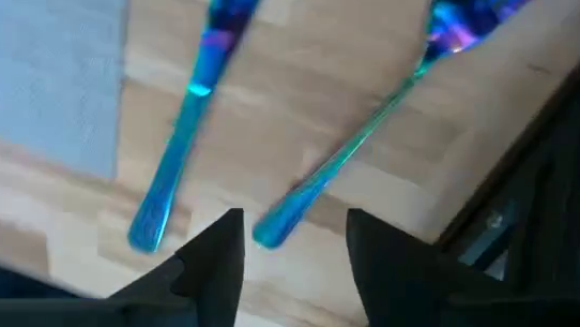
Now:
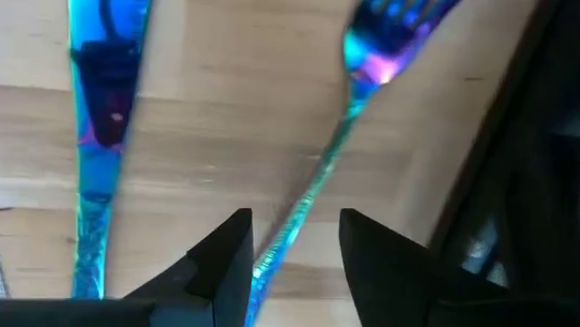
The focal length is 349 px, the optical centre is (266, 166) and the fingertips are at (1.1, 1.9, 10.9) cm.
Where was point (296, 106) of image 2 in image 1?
[374, 57]
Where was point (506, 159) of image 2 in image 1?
[548, 147]
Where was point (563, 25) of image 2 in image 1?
out of view
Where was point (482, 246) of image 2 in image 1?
[503, 219]
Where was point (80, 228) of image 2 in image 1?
[179, 115]
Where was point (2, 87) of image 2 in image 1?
out of view
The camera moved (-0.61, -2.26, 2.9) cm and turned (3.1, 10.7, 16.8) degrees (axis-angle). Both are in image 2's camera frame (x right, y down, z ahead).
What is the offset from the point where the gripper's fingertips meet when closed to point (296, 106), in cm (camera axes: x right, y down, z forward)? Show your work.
In image 1: (374, 57)
Lens distortion: small
Corrected for the turn = (374, 57) rotated by (-3.1, -10.7, -16.8) degrees = (274, 64)
Parallax in y = 64 − 106 = -42 px
Pixels from centre = 64 − 166 = -102 px
Depth = (focal length × move down − pixels from centre × move ahead) / parallax = (349 × (-2.26) − (-102) × 2.9) / (-42) = (-788.74 − (-295.8)) / (-42) = -492.94 / (-42) = 11.7 cm
Right of the camera = (x − centre x) × depth / focal length = (296 − 266) × 11.7 / 349 = 1.0 cm
Down from the camera = (y − centre y) × depth / focal length = (106 − 166) × 11.7 / 349 = -2.0 cm
From the fingertips = (right, down, depth) − fingertips = (1.0, -2.0, 11.7) − (1.1, 1.9, 10.9) = (-0.1, -3.9, 0.8) cm
Is that point where the fingertips would close? no
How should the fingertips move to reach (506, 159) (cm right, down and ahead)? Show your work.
In image 1: (548, 147)
Lens distortion: small
Corrected for the turn = (548, 147) rotated by (-3.1, -10.7, -16.8) degrees = (441, 105)
Parallax in x = 441 − 506 = -65 px
Pixels from centre = 441 − 266 = 175 px
Depth = (focal length × move right − pixels from centre × move ahead) / parallax = (349 × (-0.61) − 175 × 2.9) / (-65) = (-212.89 − 507.5) / (-65) = -720.39 / (-65) = 11.1 cm
Right of the camera = (x − centre x) × depth / focal length = (506 − 266) × 11.1 / 349 = 7.6 cm
Down from the camera = (y − centre y) × depth / focal length = (159 − 166) × 11.1 / 349 = -0.2 cm
From the fingertips = (right, down, depth) − fingertips = (7.6, -0.2, 11.1) − (1.1, 1.9, 10.9) = (6.5, -2.1, 0.2) cm
Is that point where the fingertips would close? no
